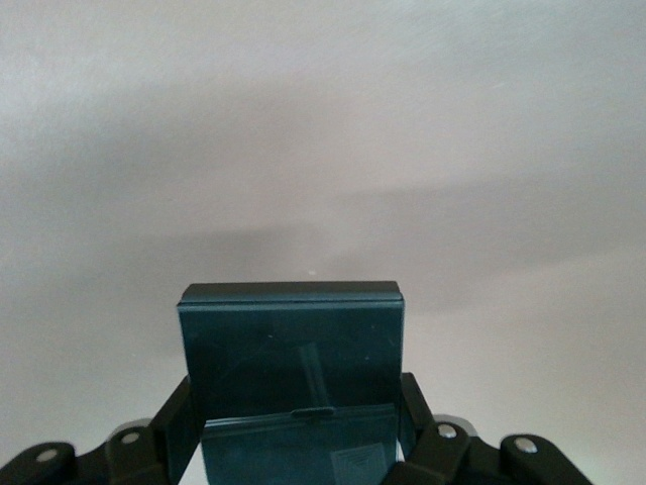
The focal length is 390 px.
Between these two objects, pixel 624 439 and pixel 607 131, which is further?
pixel 624 439

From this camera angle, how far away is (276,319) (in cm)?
12.0

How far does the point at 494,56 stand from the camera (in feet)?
0.631

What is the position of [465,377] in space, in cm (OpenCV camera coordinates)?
(10.2, 9.7, 28.4)

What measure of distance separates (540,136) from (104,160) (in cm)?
23.6

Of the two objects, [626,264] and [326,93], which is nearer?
[326,93]

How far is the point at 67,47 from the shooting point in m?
0.186

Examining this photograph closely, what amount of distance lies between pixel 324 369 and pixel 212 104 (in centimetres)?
14.5

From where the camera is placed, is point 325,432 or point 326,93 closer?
point 325,432

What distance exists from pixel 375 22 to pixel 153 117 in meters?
0.121

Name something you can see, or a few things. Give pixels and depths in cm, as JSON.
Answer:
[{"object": "black phone", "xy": [293, 345], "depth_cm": 12.3}]

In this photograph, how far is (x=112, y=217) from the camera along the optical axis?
0.224 metres

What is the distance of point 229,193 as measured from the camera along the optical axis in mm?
220

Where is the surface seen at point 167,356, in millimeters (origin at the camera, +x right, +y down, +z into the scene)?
(-109, 77, 266)

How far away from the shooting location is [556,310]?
260 mm

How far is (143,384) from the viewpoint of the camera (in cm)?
27.7

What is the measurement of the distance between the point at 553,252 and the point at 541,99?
0.308 feet

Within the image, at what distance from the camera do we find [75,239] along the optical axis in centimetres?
22.9
